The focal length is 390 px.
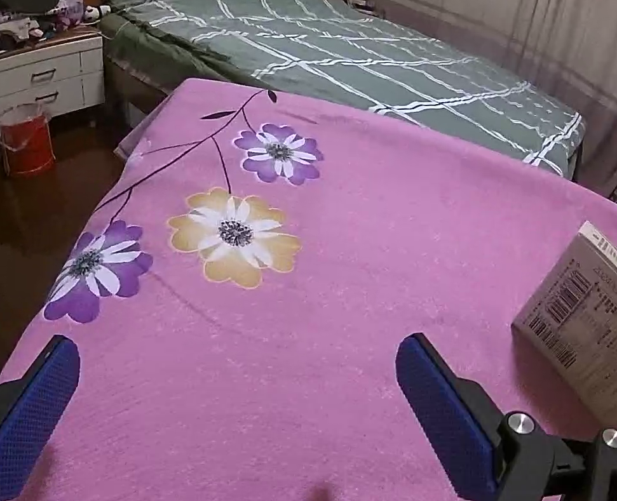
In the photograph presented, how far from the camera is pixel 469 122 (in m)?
1.014

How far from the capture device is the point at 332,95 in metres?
0.921

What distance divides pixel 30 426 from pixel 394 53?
1796 mm

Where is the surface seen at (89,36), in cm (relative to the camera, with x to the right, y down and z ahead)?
(-93.0, -96.0, 133.7)

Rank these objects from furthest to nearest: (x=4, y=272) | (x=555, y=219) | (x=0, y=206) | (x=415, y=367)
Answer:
(x=0, y=206)
(x=4, y=272)
(x=555, y=219)
(x=415, y=367)

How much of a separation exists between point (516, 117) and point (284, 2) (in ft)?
4.585

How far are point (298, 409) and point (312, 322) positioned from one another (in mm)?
46

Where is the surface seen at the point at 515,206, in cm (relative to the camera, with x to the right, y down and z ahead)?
(18.0, -3.5, 30.1)

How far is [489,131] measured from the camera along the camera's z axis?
100.3 cm

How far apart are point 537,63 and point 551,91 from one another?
0.229 meters

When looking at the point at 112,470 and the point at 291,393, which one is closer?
the point at 112,470

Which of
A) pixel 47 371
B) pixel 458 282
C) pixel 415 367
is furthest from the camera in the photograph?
pixel 458 282

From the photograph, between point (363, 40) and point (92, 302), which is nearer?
point (92, 302)

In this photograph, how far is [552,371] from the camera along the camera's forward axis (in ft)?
0.634

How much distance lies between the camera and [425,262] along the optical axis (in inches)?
9.16

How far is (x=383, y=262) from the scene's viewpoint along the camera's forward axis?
22.5cm

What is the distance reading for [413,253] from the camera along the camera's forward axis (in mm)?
236

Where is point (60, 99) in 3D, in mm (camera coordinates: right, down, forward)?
(-1094, -690, 1403)

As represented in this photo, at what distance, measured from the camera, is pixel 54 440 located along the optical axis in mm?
112

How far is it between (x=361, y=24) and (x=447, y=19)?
1230 mm

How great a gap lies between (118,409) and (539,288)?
0.222 meters

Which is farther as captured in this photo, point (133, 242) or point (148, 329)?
point (133, 242)

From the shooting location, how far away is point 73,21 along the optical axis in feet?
4.432
